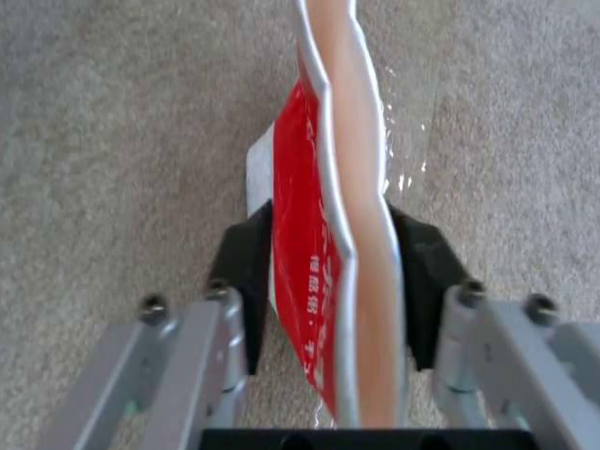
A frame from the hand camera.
### How far away does point (139, 225) sit from the point where this was shot? Answer in centimetres.
15.8 cm

### How much extra depth does point (47, 98) have over point (39, 324)? Answer in centimetres.
2.8 cm

### Tell me the distance from the viewpoint to point (549, 87). Answer in centimetres.
24.3 cm

### Point (146, 256) — depth? Answer in centimetres.
15.5 cm

### Where along the depth axis is point (1, 155), counting from the camera? Answer in centimetres.
15.5 cm

### Find the distance between point (146, 256) and point (549, 87). Answer in centimetres.
30.1 cm

### depth of point (61, 40)
Answer in centimetres.
17.7 cm

